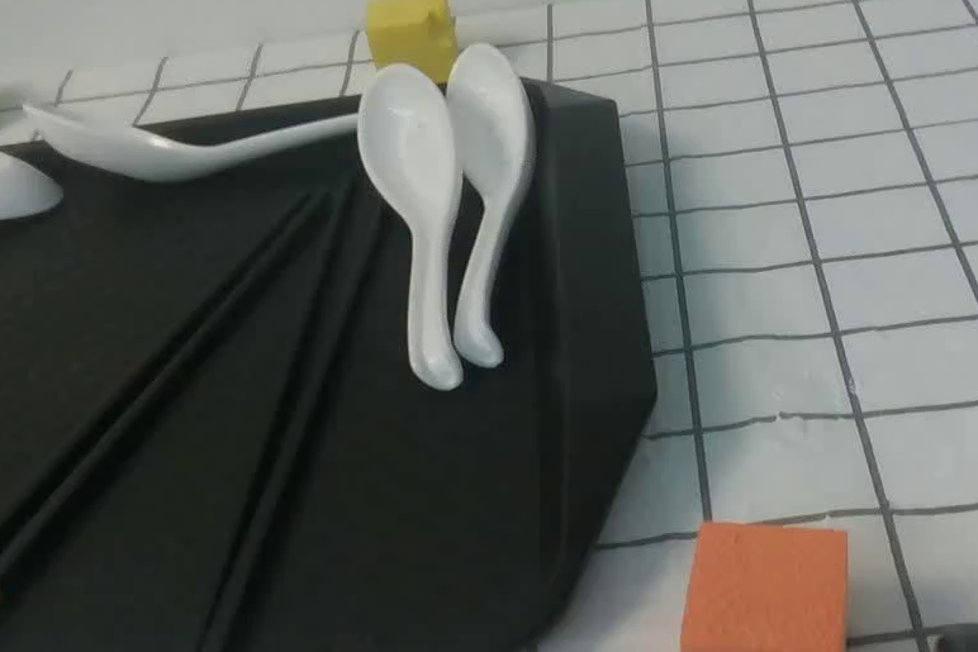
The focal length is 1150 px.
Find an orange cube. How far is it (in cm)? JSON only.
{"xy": [764, 615], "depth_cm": 22.7}
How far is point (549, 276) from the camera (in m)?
0.34
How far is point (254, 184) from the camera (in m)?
0.43
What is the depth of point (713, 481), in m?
0.30
